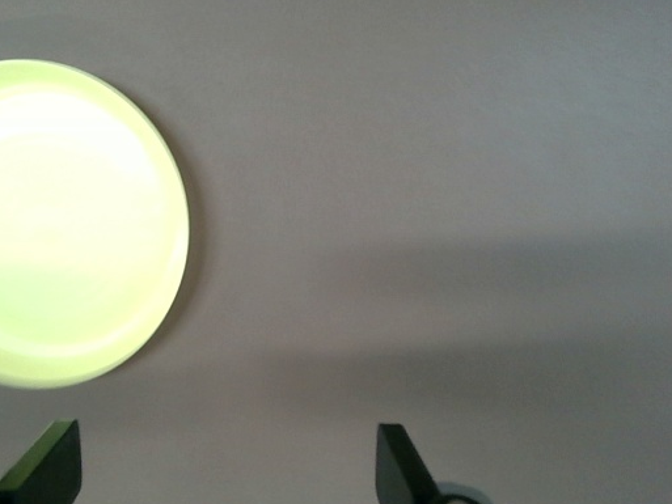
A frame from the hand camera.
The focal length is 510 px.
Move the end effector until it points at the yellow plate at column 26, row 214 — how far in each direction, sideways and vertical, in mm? left by 131 mm and up by 66 mm
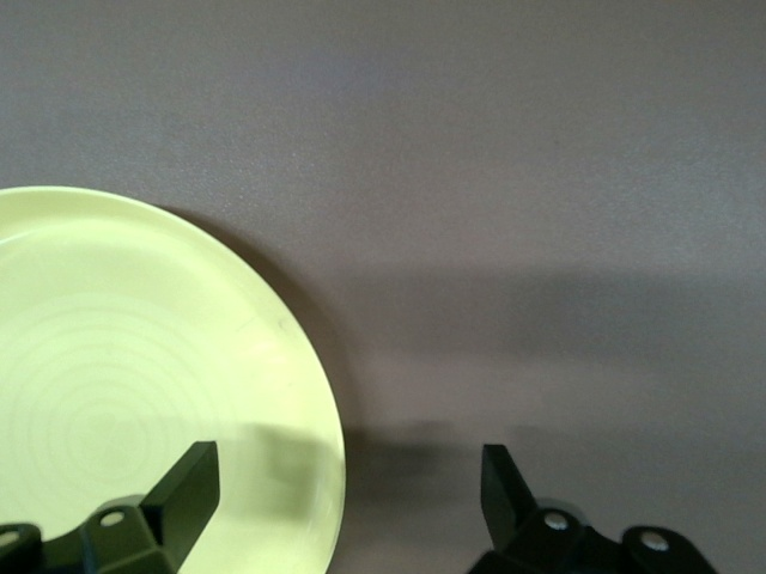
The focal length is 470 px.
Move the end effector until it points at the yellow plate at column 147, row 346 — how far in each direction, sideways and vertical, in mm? left by 73 mm and up by 40 mm
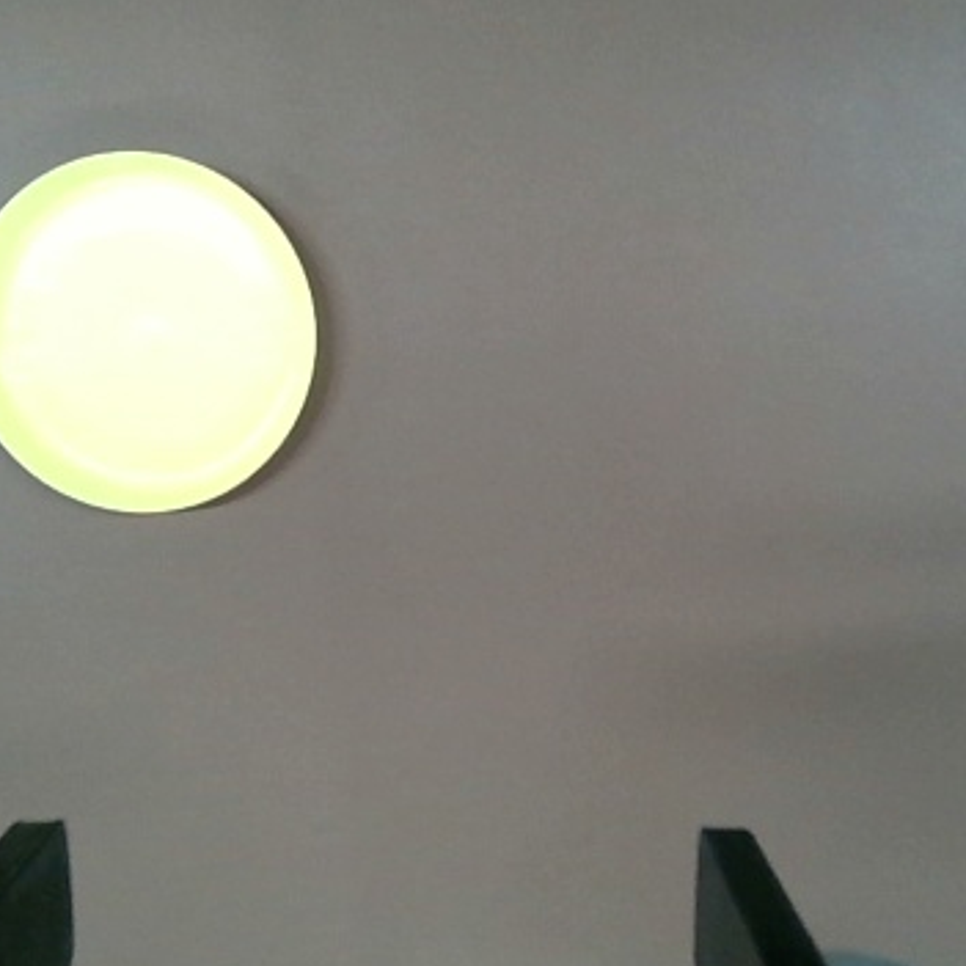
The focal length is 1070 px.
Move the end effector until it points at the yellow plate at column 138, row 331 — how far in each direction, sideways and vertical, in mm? left by 158 mm and up by 84 mm
